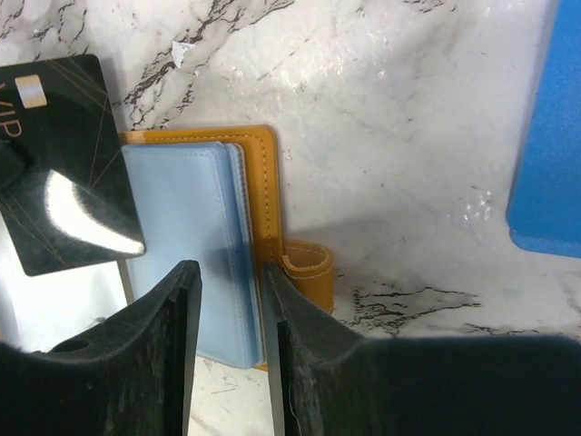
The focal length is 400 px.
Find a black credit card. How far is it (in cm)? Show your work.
Pixel: (34, 104)
Opposite edges: (20, 65), (70, 267)
Size in the image = √((70 - 20)² + (267 - 65)²) = 208 px
True size ≈ 8.3 cm
Distance from the camera = focal length · true size / size in the image = 400 · 8.3 / 208 = 16.0 cm
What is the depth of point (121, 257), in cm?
17.5
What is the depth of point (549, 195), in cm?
10.1
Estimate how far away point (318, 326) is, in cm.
8.4
